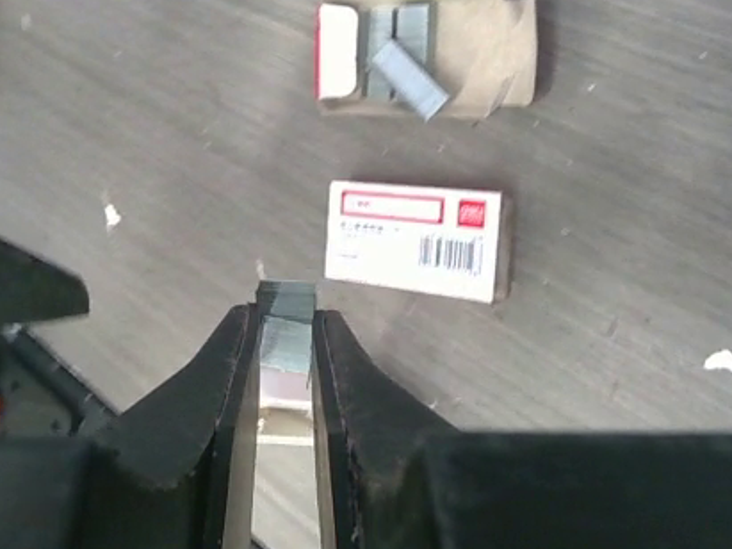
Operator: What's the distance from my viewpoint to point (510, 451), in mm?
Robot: It's roughly 35 millimetres from the lens.
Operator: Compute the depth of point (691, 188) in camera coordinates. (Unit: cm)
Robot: It's roughly 22.9 centimetres from the lens.
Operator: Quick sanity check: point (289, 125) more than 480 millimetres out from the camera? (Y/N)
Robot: N
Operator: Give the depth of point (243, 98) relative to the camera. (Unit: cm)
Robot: Somewhere near 30.3 centimetres.
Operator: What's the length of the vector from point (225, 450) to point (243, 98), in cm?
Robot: The distance is about 25.1 centimetres.
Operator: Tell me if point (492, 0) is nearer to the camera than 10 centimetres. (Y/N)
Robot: N
